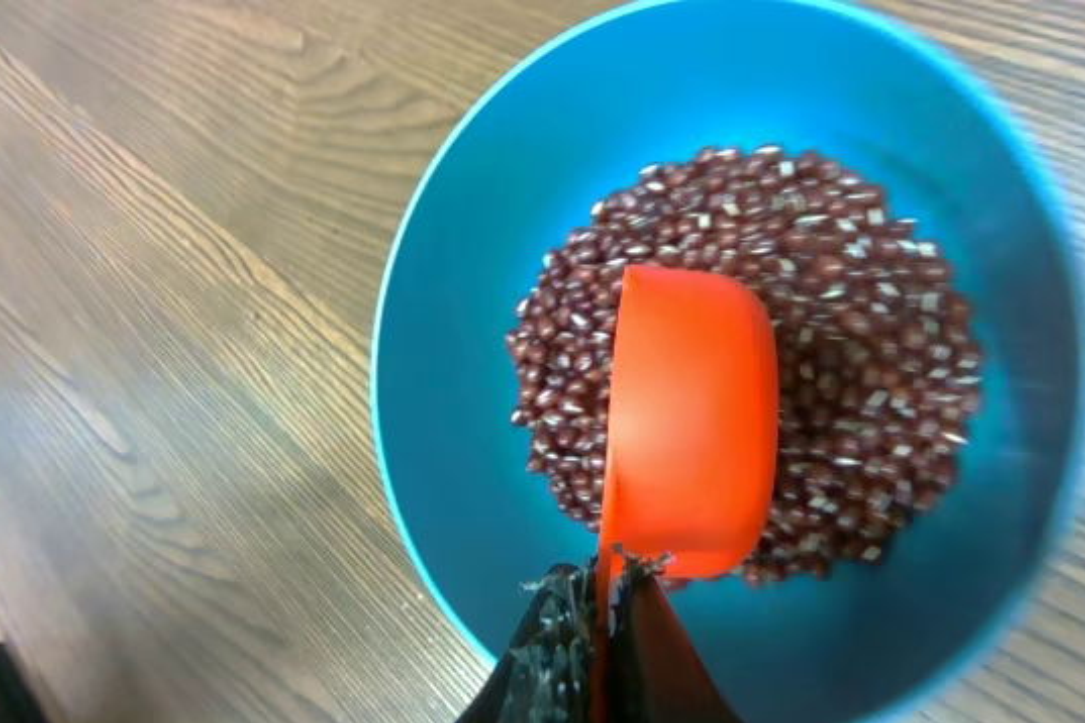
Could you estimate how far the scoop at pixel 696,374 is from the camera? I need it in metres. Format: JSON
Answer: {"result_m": 0.114}
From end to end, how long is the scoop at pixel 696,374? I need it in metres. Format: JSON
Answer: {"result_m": 0.057}
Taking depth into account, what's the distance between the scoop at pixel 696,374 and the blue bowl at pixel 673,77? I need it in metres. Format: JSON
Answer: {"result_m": 0.092}
